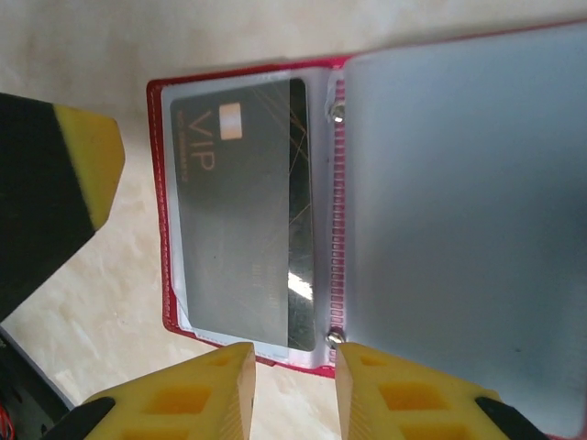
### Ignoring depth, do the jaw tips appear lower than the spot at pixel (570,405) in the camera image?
No.

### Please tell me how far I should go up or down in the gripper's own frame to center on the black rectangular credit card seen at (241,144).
In the gripper's own frame, the vertical correction needed to align with the black rectangular credit card seen at (241,144) is 4.4 centimetres up.

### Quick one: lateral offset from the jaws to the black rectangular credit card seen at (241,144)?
The horizontal offset in the image from the tool tip to the black rectangular credit card seen at (241,144) is 1.7 centimetres left.

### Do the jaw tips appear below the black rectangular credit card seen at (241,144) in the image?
Yes.

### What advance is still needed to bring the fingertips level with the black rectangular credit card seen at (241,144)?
The forward offset of the black rectangular credit card seen at (241,144) from the gripper's fingertips along the gripper's axis is 4.9 centimetres.

